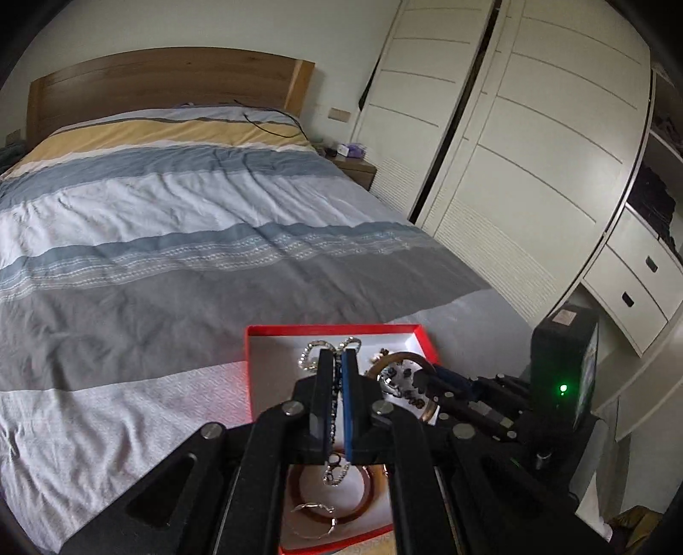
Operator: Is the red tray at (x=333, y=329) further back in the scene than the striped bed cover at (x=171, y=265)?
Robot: no
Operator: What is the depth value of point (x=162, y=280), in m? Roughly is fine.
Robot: It's roughly 0.29 m from the lens.
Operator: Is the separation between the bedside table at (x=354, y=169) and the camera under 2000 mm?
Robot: yes
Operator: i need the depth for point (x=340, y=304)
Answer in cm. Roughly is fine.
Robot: Close to 34 cm.
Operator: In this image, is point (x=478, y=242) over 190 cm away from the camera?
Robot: no
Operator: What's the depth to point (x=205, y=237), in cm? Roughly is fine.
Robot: That's 38 cm.
